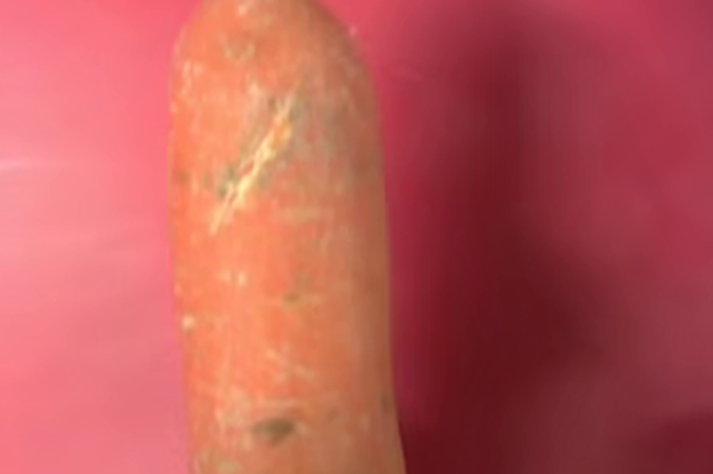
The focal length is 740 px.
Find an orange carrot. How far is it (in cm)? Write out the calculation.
Pixel: (279, 215)
Endpoints: (186, 348), (388, 338)
Span in pixels = √((388 − 186)² + (348 − 338)²) = 202 px
Real span ≈ 2.1 cm
Depth = focal length × real span / span in pixels = 740 × 2.1 / 202 = 7.7 cm
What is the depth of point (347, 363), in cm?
7.4
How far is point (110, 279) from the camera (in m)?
0.12
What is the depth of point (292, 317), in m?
0.07
